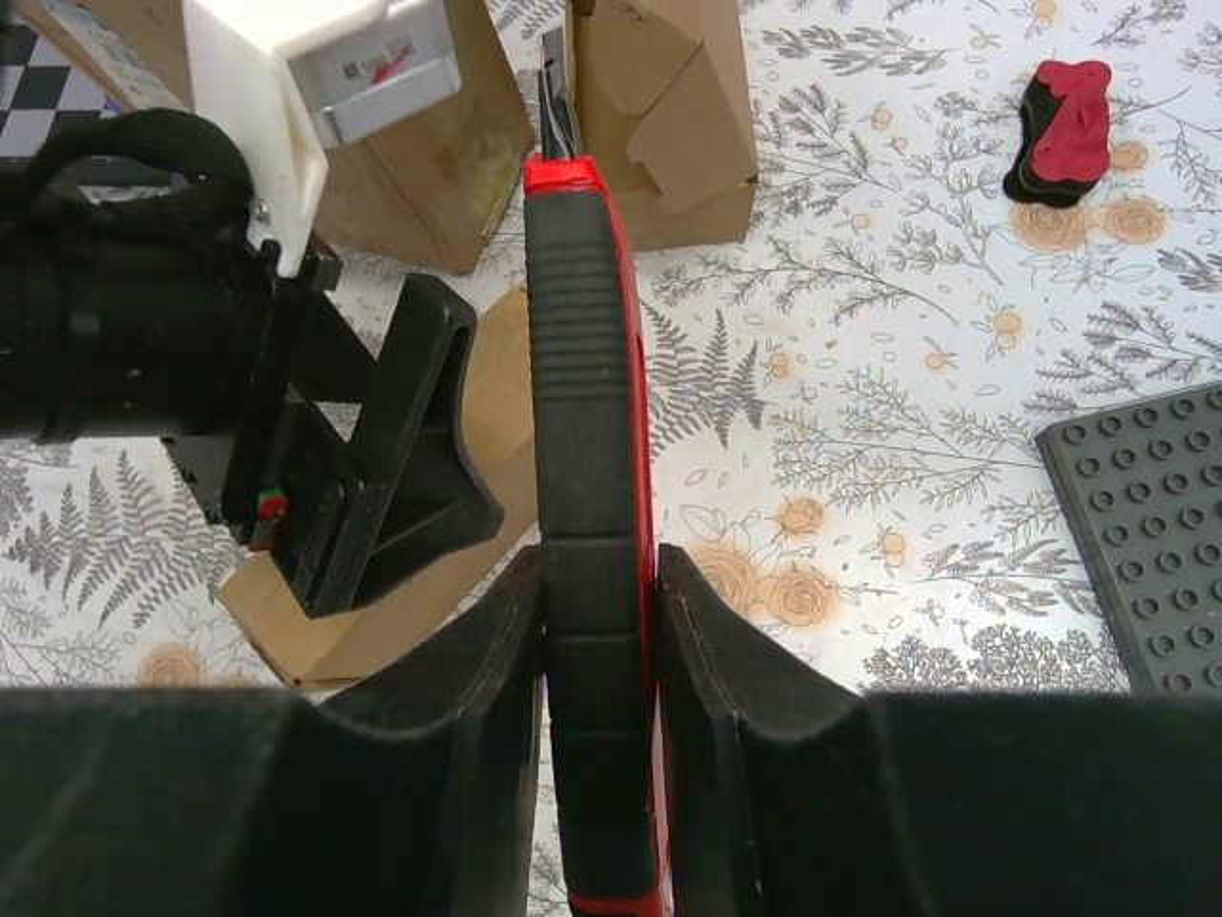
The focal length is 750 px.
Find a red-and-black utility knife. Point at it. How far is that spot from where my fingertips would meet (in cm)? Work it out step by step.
Where the fingertips would meet: pixel (604, 563), depth ≈ 14.9 cm
Red-and-black utility knife: pixel (587, 352), depth ≈ 12.0 cm
Ahead = object depth − fingertip depth = 12.0 − 14.9 = -2.9 cm
Right of the fingertips ≈ -0.3 cm
Down from the fingertips ≈ -3.7 cm
Total distance = √(ahead² + right² + down²) = √((-2.9)² + (-0.3)² + (-3.7)²) = 4.7 cm
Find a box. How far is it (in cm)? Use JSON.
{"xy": [417, 191], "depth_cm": 36.4}
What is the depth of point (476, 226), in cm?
41.8
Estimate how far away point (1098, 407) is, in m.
0.363
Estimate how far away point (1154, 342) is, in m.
0.367
